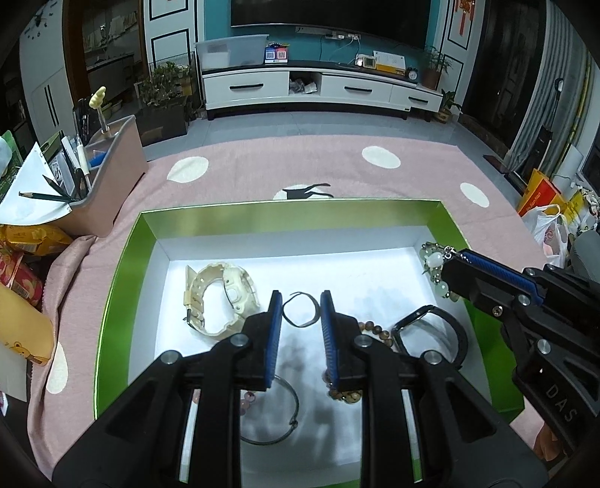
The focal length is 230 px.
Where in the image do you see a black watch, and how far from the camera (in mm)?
(435, 334), 176 mm

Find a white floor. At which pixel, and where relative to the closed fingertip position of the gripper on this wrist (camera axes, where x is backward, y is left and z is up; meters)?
(263,259), offset (-0.091, 0.036, 0.014)

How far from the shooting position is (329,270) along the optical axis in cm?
22.0

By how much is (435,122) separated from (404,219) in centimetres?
242.9

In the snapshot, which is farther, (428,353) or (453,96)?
(453,96)

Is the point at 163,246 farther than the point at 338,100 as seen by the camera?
No

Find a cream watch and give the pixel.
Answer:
[221,297]

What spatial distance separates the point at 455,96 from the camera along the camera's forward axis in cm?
178.6

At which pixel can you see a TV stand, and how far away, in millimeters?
(318, 86), 1446 millimeters

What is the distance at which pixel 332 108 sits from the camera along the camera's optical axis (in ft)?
5.238

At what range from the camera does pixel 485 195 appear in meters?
0.338

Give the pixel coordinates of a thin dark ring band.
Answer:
(302, 309)

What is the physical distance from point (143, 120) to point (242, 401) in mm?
1699

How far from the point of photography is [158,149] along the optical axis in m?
1.221

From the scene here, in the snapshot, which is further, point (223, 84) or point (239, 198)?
point (223, 84)

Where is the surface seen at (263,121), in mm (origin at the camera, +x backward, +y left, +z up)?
(-1454, 256, 816)

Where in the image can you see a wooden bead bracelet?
(375, 330)

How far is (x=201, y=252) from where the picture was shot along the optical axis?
20.7 cm

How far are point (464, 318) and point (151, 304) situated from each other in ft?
0.897

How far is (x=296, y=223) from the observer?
19.2cm

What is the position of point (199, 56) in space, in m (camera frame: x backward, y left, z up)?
(-1.063, 0.669, 1.206)

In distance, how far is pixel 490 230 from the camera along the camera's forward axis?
0.905ft

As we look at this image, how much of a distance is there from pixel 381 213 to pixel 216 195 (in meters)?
0.206
